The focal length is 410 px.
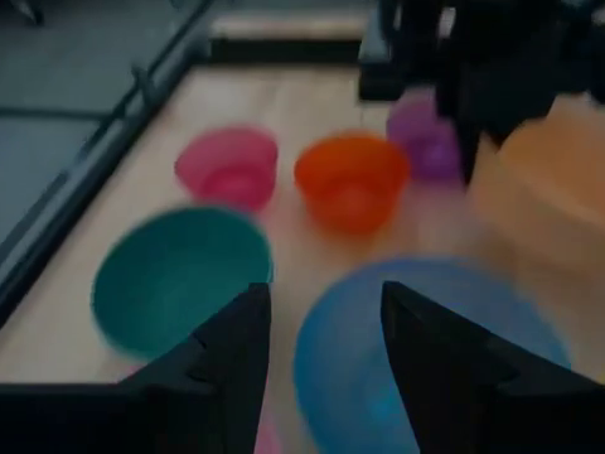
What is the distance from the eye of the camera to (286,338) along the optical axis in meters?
0.360

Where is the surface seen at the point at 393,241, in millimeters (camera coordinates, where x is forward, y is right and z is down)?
(415, 92, 15)

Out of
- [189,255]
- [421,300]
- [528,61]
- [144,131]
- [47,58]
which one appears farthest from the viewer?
[47,58]

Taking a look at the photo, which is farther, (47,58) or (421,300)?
(47,58)

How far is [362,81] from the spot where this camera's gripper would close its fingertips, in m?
0.217

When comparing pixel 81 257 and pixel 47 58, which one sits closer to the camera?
pixel 81 257

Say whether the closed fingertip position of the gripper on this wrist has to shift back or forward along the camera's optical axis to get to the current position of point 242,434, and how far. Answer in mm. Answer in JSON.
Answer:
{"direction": "back", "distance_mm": 36}

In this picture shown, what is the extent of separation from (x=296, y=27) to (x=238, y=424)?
759mm

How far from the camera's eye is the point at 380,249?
1.347ft

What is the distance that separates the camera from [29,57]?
102.59 inches

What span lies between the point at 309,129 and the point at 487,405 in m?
0.516

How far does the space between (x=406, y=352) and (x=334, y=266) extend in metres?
0.314

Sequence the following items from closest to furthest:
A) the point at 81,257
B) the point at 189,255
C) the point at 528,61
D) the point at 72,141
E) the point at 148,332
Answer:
the point at 528,61 → the point at 148,332 → the point at 189,255 → the point at 81,257 → the point at 72,141

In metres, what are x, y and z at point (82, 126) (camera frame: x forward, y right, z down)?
(2.031, -1.114, -0.508)

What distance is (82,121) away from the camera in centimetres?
206.4

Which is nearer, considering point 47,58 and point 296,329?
point 296,329

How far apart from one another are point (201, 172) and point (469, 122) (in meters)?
0.309

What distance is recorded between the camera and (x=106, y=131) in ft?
6.505

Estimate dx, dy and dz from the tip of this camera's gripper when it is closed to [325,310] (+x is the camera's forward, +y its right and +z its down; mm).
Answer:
(193, 10, 42)

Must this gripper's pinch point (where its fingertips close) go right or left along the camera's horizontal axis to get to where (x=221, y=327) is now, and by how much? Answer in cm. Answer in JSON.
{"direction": "left", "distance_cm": 2.3}

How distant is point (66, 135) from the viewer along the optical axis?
6.564ft

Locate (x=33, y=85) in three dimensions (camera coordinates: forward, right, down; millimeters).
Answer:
(2368, -1599, -843)

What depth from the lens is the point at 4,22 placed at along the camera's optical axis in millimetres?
3050

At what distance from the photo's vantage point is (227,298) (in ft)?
1.241

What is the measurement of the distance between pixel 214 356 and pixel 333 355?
246 millimetres

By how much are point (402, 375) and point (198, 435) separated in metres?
0.057

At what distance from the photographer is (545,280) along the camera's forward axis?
36.8 centimetres
